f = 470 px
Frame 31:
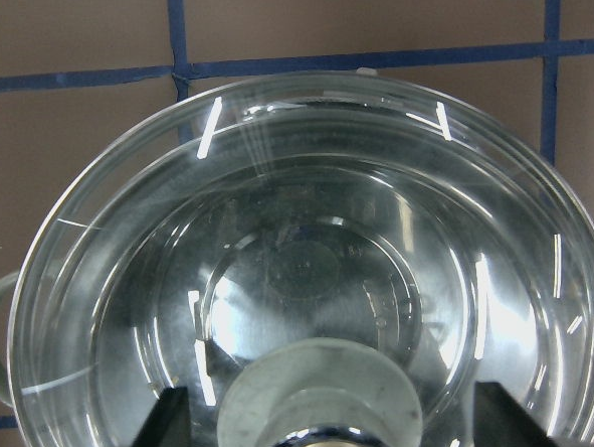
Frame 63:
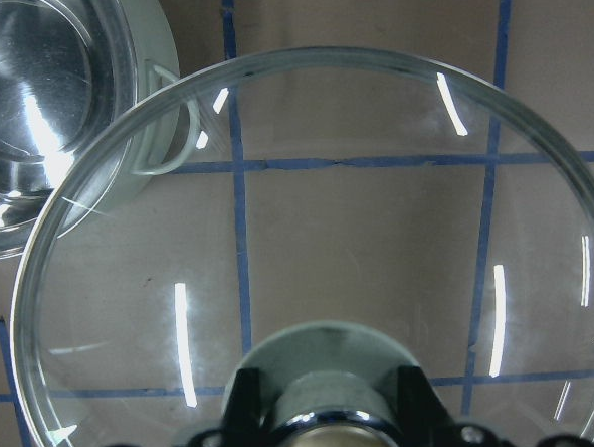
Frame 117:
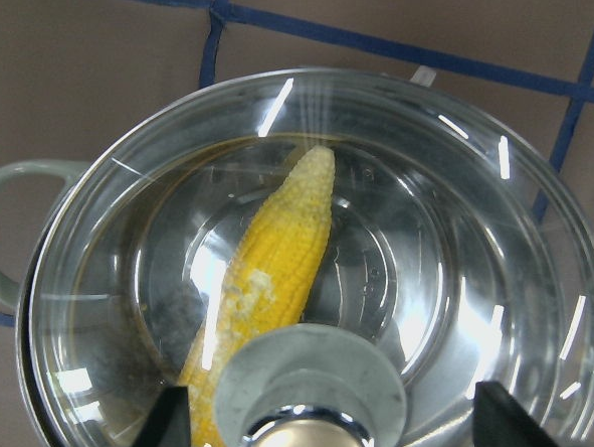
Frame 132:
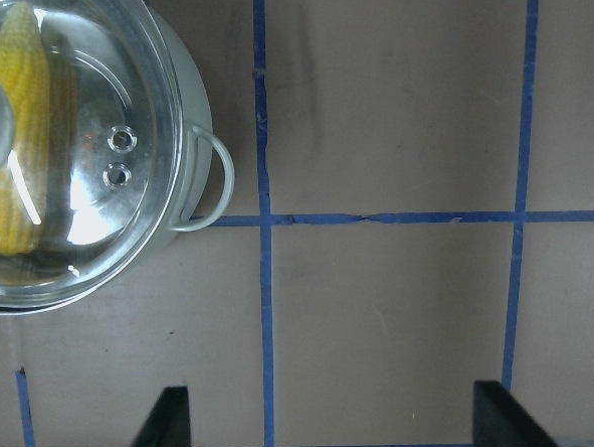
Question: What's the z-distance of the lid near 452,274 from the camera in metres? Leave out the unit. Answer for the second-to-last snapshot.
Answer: 0.260

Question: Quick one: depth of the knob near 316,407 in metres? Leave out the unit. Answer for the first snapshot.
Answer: 0.142

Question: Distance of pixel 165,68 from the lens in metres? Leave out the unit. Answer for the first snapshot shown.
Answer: 0.299

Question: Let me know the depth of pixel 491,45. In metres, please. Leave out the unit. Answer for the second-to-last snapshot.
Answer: 0.299

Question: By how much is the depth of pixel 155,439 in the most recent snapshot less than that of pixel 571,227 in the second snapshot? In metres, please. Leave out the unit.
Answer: 0.349

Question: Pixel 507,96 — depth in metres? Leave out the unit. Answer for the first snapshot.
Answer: 0.307

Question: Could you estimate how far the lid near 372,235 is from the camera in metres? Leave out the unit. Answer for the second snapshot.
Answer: 0.455

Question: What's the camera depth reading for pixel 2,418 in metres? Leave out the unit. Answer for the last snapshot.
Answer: 0.466

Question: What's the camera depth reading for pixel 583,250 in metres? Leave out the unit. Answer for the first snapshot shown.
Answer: 0.187

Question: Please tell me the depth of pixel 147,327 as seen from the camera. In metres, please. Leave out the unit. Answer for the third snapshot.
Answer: 0.260

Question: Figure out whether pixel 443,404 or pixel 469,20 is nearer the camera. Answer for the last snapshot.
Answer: pixel 469,20

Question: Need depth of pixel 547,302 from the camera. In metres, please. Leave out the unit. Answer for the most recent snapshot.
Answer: 0.454

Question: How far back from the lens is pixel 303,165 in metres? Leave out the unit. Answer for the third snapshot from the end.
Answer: 0.433

